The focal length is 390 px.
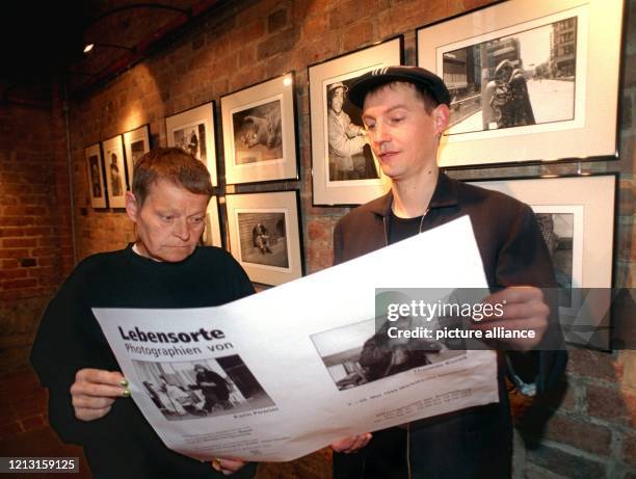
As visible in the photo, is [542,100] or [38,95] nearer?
[542,100]

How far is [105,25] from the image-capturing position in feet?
11.3

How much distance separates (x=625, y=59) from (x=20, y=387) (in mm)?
4335

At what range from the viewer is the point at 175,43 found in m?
2.43

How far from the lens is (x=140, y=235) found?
1013 millimetres

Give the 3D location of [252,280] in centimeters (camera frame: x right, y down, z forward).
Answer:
(-34, 21, 203)

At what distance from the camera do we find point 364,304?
53cm

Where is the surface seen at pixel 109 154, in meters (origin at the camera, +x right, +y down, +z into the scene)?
(-1.73, -0.71, 3.24)

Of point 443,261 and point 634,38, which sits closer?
point 443,261

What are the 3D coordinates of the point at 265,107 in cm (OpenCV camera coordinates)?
(-25, -62, 184)

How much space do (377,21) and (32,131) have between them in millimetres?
3909

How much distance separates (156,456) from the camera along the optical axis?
933mm

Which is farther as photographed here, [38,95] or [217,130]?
[38,95]

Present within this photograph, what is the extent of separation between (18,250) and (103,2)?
2.41m

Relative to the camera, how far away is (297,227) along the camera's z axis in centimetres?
177

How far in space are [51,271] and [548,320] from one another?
4488 mm

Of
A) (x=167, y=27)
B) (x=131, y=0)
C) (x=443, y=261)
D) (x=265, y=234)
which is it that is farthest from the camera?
(x=131, y=0)

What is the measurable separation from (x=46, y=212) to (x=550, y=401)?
14.6 feet

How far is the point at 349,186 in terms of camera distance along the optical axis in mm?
1531

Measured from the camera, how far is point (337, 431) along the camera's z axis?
66 centimetres

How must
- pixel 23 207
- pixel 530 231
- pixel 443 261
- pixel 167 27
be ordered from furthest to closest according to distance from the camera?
pixel 23 207 > pixel 167 27 > pixel 530 231 > pixel 443 261

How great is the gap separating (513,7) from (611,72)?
32 cm

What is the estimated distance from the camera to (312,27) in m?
1.62
